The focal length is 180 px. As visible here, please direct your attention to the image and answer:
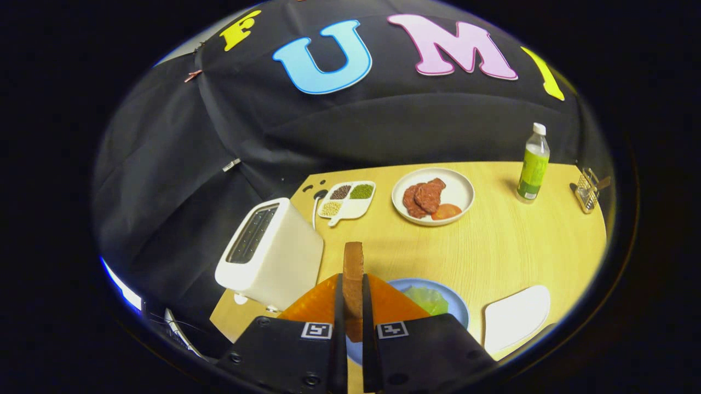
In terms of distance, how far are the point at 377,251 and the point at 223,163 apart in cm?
81.9

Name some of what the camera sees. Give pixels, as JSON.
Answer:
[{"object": "pale wood-grain bench", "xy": [510, 246]}]

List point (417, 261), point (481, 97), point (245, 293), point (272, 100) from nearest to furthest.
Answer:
1. point (245, 293)
2. point (417, 261)
3. point (481, 97)
4. point (272, 100)

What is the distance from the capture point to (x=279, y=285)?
0.759 ft

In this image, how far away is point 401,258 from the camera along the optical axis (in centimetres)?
33.0

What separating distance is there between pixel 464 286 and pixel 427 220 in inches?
7.36

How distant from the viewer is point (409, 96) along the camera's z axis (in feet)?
1.385

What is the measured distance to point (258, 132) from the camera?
667 millimetres

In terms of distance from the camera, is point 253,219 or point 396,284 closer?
point 396,284

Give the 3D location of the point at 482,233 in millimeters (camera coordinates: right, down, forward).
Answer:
(259, 70, 297)

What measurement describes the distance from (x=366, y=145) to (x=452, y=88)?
0.376m

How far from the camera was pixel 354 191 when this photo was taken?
21.22 inches

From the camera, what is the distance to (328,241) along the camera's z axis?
437mm

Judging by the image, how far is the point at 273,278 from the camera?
226 millimetres

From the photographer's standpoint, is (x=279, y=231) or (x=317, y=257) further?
(x=317, y=257)

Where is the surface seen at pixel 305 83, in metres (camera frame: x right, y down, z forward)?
(-0.170, -0.470, 0.458)

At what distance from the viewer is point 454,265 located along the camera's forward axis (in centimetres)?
27.4

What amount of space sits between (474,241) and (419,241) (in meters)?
0.118
